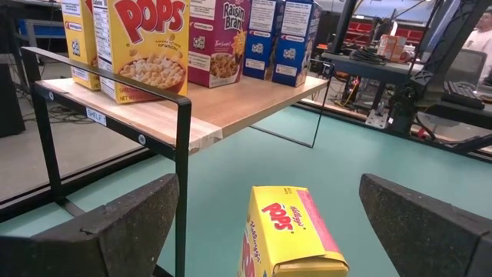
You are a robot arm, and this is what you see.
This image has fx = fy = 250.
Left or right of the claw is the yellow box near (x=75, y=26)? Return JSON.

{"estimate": "left"}

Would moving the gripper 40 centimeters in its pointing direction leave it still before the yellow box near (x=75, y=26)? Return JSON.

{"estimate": false}

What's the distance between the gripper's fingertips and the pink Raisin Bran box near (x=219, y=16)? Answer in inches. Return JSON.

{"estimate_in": 9.5}

